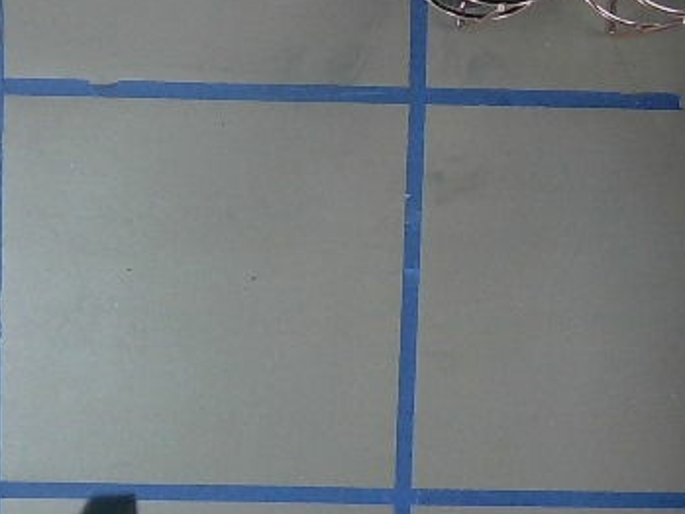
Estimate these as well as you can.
Question: Please tell me the depth of the spot at 91,320 as seen from the camera.
1) 32.8 cm
2) 54.3 cm
Answer: 2

Question: camera to the spot at 328,59 distance pls
1) 24.5 cm
2) 52.0 cm
Answer: 2

Question: Could you estimate how far the spot at 112,144 is from the camera?
1) 91.3 cm
2) 158.2 cm
3) 52.7 cm
Answer: 3

